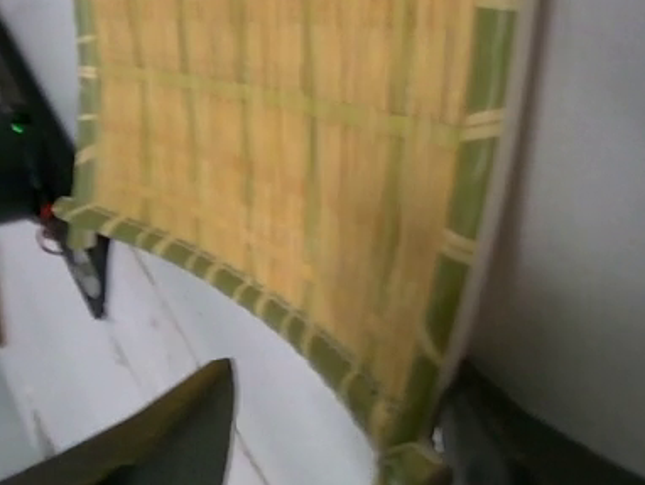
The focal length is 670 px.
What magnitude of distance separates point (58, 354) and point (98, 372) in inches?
4.47

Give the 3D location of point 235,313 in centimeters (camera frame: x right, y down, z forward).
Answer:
(-3.0, 2.5, 23.2)

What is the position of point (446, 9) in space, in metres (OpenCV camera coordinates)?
(0.022, -0.041, 0.120)

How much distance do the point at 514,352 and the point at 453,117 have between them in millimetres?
46

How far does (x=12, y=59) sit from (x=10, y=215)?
0.280 feet

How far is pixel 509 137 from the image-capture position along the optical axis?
0.115 m

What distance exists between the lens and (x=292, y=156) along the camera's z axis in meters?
0.173

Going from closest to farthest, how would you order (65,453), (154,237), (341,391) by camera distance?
1. (65,453)
2. (341,391)
3. (154,237)

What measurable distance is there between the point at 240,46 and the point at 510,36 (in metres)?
0.091

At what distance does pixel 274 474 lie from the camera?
238 mm

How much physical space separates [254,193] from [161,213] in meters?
0.061

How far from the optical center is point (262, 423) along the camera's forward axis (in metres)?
0.236

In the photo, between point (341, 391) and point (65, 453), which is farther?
point (341, 391)

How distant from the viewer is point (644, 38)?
0.091 metres

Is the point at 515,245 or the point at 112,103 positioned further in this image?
the point at 112,103

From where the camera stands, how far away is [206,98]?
20.2cm

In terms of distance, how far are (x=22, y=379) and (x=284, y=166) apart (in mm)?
652

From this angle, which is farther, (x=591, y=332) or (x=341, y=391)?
(x=341, y=391)

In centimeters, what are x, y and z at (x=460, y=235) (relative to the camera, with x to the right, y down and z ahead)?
(2.6, -0.1, 12.6)

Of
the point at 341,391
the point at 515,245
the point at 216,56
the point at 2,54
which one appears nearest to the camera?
the point at 515,245

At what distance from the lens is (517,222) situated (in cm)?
11.8

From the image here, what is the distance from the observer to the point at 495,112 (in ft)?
0.376

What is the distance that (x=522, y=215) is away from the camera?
0.116m
